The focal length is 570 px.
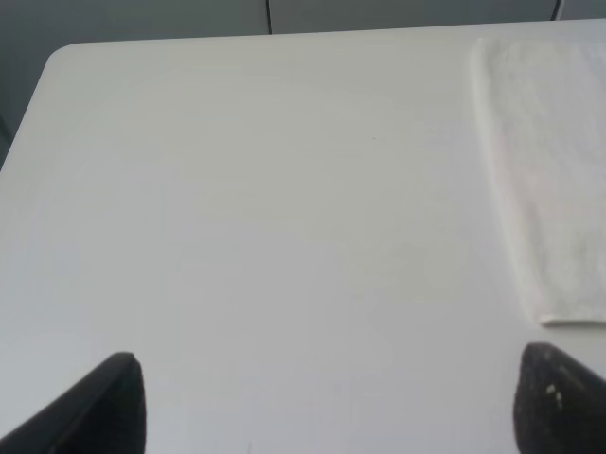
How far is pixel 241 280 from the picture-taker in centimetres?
45.0

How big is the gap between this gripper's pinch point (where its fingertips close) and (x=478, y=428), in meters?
0.29

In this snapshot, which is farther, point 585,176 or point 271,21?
point 271,21

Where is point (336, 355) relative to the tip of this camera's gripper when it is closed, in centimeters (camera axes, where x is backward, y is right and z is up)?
(-28.6, 1.7, -5.9)

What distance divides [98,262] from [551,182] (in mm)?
379

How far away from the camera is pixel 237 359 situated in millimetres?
408

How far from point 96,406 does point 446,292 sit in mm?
372

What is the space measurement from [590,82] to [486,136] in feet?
0.46

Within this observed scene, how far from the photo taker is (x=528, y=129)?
1.738ft

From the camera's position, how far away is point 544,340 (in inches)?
16.41

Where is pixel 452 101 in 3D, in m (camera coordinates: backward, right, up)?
(-0.580, 0.145, 0.130)

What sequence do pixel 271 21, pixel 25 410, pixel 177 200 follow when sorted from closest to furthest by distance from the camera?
1. pixel 25 410
2. pixel 177 200
3. pixel 271 21

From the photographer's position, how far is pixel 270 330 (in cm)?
42.2

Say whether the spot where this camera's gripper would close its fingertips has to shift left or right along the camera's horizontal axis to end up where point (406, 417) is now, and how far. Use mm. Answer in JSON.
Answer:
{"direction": "right", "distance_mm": 62}

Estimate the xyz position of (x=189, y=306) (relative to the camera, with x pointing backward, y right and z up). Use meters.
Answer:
(-0.436, -0.090, -0.058)

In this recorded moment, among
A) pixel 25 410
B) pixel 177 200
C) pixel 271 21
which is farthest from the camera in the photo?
pixel 271 21

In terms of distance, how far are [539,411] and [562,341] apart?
338mm

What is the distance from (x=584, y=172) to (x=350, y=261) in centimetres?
21.8

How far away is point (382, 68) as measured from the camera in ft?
2.02

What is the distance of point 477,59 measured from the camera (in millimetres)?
614

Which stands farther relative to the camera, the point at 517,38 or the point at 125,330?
the point at 517,38

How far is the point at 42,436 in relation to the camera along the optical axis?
88 mm

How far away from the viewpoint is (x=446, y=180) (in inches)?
20.26

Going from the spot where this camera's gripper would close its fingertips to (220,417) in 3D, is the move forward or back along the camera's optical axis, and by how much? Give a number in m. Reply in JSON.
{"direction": "forward", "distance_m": 0.259}

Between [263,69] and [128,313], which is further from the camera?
[263,69]

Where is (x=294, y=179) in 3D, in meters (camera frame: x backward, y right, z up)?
(-0.518, -0.013, 0.046)

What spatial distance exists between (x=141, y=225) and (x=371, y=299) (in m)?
0.20
